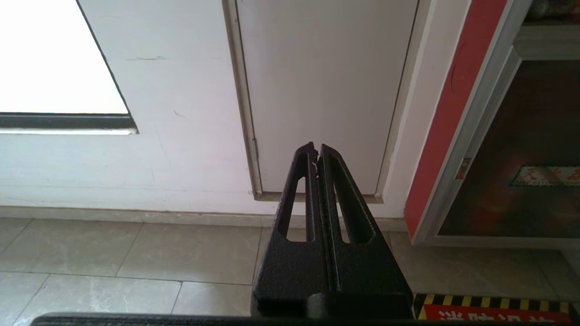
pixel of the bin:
Not found.
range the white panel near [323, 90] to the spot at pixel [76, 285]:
131.7 cm.
